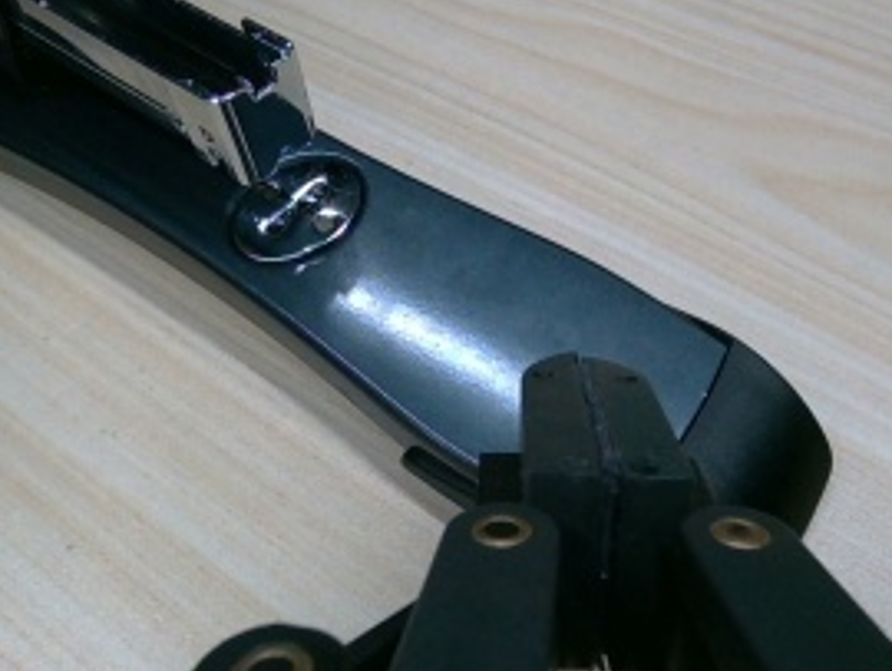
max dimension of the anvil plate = 2.7 cm
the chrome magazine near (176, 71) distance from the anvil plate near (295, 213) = 3.0 cm
